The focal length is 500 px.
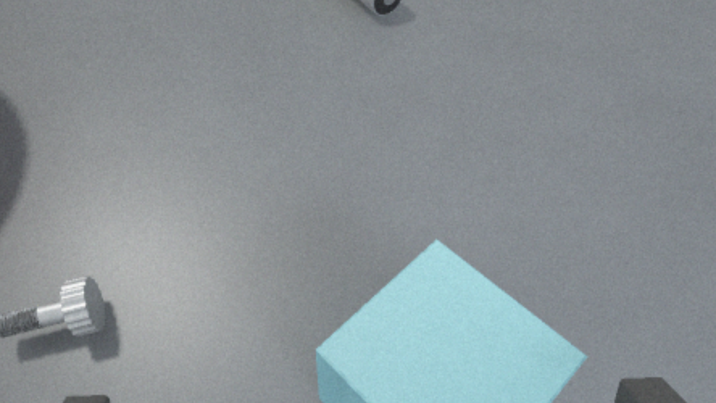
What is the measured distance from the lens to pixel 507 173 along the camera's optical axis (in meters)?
0.215

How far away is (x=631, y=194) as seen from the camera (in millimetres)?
212

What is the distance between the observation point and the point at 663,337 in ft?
0.574

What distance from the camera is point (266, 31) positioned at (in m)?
0.268

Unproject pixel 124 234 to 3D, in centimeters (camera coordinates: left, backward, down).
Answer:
(9.2, -18.9, 1.3)

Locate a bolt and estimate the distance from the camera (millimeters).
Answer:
(73,310), 150 millimeters

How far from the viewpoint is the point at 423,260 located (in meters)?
0.135

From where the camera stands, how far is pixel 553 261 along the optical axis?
0.626 feet

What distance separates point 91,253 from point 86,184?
0.118 ft

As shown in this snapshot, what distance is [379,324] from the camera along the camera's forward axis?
0.123 meters

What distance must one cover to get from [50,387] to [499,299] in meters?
0.143

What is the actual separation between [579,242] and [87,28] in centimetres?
26.6

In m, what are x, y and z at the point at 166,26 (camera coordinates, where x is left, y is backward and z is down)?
(0.104, -0.268, -0.095)

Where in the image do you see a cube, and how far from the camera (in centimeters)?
(442, 378), 11.6 centimeters

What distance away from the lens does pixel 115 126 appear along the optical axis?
22.3 cm
